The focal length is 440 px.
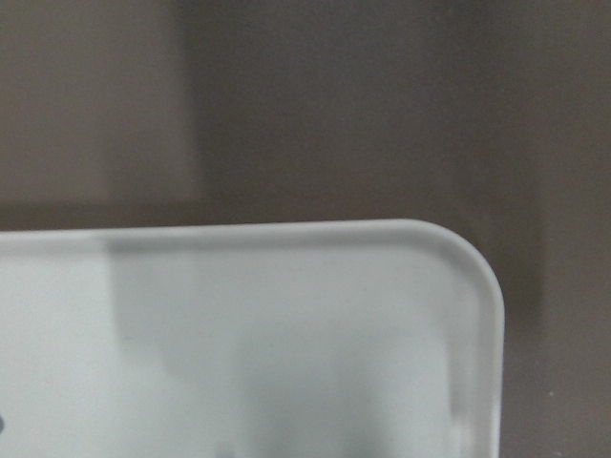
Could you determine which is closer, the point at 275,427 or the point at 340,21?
the point at 340,21

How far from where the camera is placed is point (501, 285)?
0.158m

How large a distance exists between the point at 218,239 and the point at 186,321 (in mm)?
34

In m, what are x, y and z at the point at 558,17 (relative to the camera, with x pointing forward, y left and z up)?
(0.143, -0.082, 0.069)

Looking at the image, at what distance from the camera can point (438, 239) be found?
0.515ft

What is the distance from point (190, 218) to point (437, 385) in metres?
0.111

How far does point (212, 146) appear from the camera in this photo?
0.513 ft

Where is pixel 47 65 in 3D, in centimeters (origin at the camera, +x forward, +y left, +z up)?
(15.5, 9.1, 5.7)

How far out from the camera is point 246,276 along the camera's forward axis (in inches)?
6.41

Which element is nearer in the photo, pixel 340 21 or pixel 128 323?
pixel 340 21

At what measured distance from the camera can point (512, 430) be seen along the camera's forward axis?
167mm

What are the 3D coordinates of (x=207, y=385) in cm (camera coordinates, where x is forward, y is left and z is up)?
(17.1, 3.8, -6.1)

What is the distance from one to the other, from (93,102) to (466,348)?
161 millimetres

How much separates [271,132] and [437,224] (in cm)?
6.7

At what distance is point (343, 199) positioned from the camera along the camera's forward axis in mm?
157

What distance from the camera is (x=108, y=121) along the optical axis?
15.7cm

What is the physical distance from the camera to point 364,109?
0.497 feet

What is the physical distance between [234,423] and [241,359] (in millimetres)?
27

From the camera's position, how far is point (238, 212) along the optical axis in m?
0.160

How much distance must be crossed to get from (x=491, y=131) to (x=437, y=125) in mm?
18
